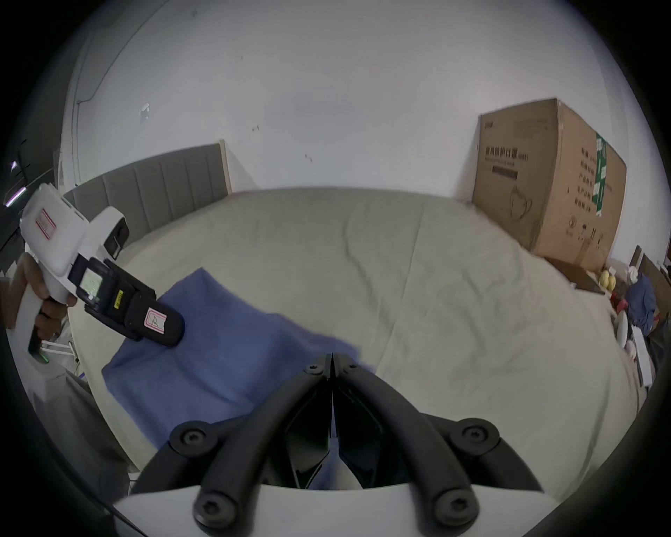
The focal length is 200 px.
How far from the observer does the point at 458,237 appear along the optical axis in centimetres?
47.2

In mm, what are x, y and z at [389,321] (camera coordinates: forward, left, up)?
(255, -73, -71)

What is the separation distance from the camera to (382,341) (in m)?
0.231

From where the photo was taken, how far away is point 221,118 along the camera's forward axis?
90.7 cm

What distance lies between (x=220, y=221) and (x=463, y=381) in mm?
797

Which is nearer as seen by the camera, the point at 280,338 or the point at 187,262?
the point at 280,338

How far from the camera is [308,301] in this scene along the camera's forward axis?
0.963 ft

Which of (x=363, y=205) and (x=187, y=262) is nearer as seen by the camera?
(x=187, y=262)

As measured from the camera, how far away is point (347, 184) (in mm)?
1036

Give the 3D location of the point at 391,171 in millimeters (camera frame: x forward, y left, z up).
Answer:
(942, -298, 517)

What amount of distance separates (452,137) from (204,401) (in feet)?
4.096

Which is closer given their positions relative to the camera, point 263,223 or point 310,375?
point 310,375

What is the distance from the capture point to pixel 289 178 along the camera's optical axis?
108.2cm

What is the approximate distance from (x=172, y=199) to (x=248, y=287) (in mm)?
874

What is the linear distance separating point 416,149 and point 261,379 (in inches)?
43.51

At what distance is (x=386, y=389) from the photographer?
0.222 ft

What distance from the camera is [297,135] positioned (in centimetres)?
92.8

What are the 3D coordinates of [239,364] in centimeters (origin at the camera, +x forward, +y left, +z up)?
(17.7, 10.0, -10.0)

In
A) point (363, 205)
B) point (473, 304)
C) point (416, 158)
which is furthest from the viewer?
point (416, 158)

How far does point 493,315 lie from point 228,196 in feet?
4.498

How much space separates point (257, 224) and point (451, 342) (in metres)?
0.572

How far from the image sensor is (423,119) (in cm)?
74.5

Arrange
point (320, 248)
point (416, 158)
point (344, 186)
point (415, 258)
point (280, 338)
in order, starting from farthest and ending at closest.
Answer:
point (344, 186)
point (416, 158)
point (320, 248)
point (415, 258)
point (280, 338)
